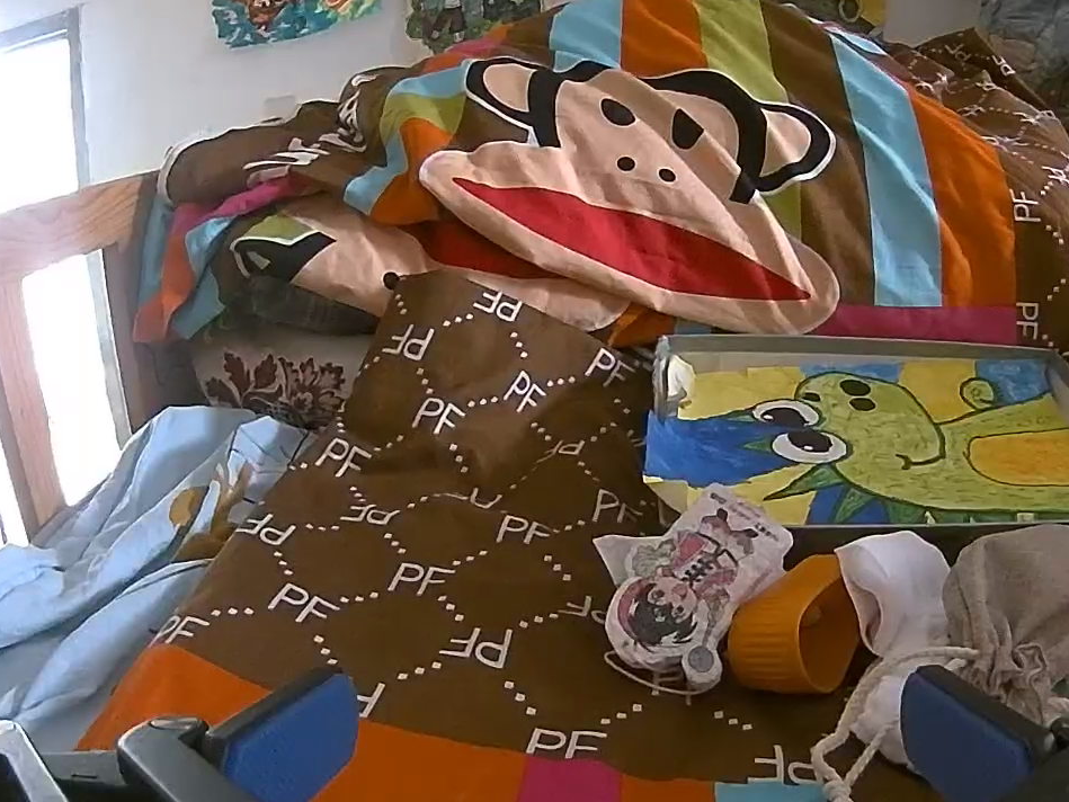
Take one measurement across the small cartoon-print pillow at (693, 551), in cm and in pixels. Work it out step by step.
Real size ≈ 10.2 cm
Edge pixels: (625, 663), (731, 491)
Size in the image = √((731 - 625)² + (663 - 491)²) = 202 px
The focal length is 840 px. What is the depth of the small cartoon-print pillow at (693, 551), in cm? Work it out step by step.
Depth = focal length · real size / size in the image = 840 · 10.2 / 202 = 42.4 cm
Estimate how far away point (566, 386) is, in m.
0.653
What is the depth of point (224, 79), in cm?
156.9
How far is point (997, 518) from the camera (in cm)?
53.6
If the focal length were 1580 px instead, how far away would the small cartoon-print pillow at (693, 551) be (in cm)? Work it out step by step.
Depth = focal length · real size / size in the image = 1580 · 10.2 / 202 = 79.8 cm
